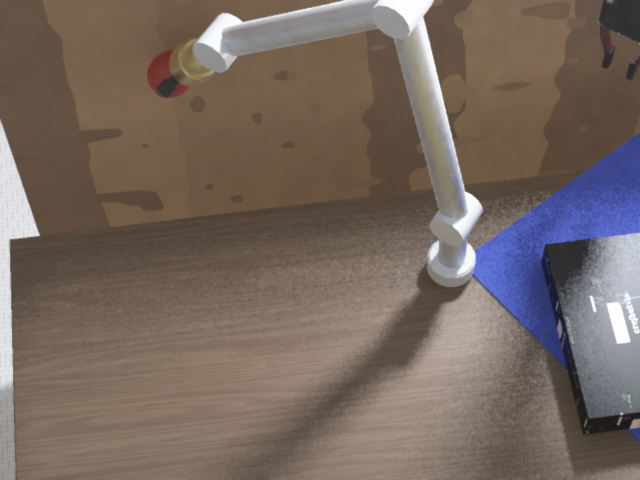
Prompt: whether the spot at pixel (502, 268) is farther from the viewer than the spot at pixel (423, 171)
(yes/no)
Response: No

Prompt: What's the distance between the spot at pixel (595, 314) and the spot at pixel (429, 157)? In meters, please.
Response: 0.4

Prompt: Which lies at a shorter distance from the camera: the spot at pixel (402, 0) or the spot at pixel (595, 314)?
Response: spot at pixel (402, 0)

